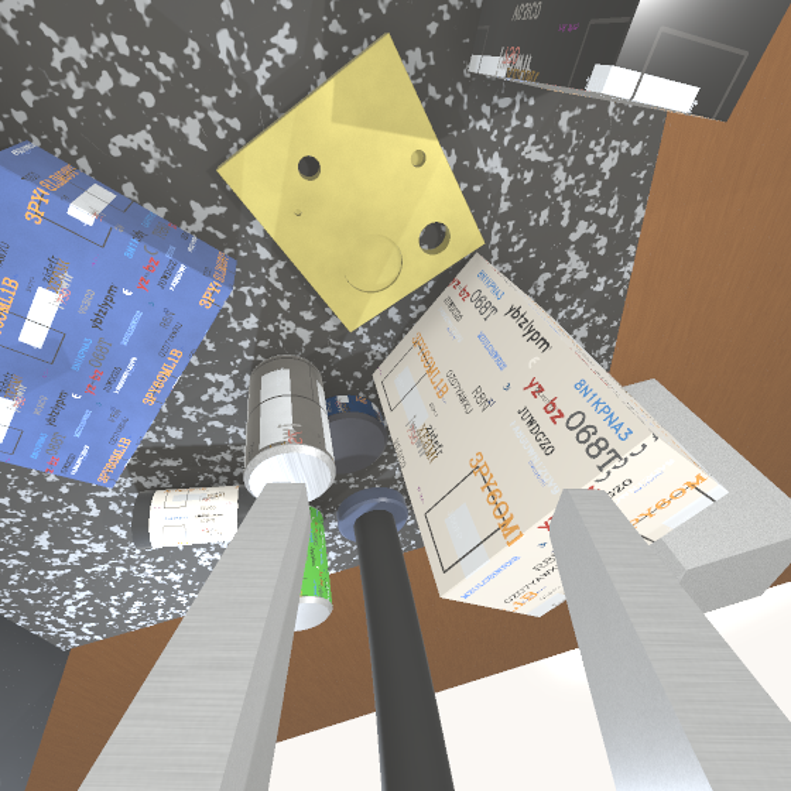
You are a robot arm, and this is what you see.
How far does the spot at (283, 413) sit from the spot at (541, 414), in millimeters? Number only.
184

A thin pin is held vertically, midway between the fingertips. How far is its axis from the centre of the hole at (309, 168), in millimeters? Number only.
19

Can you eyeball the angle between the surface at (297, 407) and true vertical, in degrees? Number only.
0

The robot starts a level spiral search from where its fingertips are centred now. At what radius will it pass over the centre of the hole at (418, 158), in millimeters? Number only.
70

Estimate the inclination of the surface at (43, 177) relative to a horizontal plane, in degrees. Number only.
90

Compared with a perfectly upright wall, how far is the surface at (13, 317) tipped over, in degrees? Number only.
90

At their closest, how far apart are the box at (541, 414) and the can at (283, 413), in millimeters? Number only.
49

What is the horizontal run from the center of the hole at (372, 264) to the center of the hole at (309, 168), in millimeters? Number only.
82

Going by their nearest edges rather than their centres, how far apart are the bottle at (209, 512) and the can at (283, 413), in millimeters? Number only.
96

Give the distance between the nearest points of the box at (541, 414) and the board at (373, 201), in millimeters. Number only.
8

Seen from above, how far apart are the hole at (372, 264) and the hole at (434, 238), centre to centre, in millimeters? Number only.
53

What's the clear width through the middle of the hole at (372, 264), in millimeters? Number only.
48

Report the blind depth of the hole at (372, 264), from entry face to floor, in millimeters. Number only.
3

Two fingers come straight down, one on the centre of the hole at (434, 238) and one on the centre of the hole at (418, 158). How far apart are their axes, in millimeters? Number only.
59

